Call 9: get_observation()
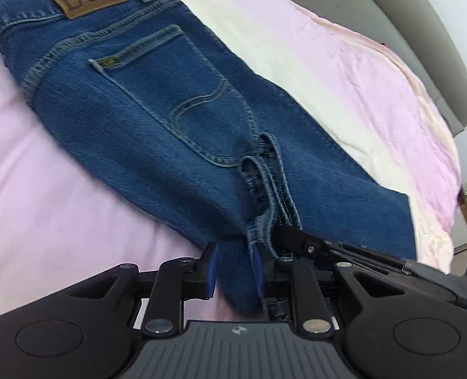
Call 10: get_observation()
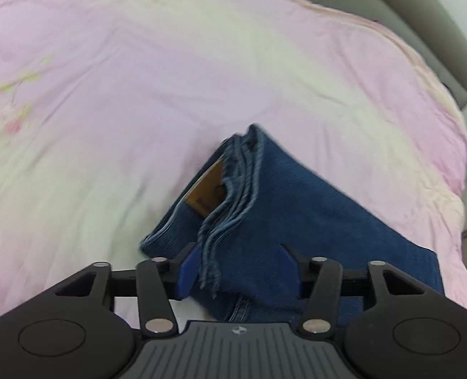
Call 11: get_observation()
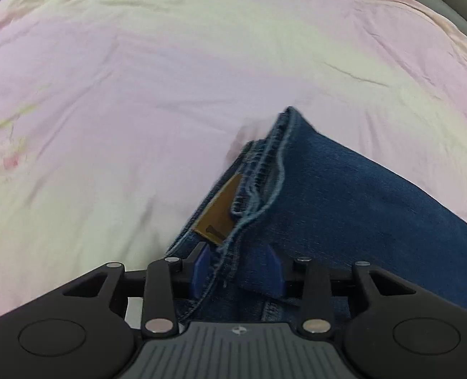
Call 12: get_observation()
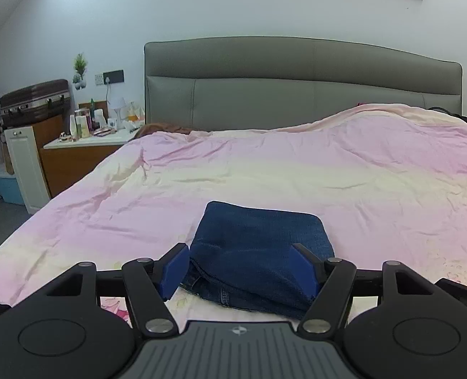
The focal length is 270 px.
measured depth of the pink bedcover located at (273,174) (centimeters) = 82.5
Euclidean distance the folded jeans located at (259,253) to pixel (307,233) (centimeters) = 11.6
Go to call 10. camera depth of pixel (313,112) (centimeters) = 47.0
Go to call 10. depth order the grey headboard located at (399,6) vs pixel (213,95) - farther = grey headboard located at (399,6)
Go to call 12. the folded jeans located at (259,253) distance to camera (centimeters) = 48.4
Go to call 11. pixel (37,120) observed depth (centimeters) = 23.4
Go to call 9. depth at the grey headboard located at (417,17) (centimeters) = 73.4
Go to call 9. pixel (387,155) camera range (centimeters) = 54.9
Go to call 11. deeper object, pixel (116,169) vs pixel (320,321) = pixel (116,169)
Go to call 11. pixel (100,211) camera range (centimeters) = 21.3
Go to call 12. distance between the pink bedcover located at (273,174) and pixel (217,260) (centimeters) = 45.1
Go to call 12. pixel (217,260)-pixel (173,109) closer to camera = pixel (217,260)
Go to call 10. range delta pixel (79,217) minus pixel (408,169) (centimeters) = -37.8
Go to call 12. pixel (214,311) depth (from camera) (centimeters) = 39.2
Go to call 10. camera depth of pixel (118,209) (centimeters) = 23.1
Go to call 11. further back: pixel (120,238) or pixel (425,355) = pixel (120,238)
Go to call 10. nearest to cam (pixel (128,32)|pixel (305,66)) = pixel (128,32)
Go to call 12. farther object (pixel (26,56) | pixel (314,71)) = pixel (26,56)
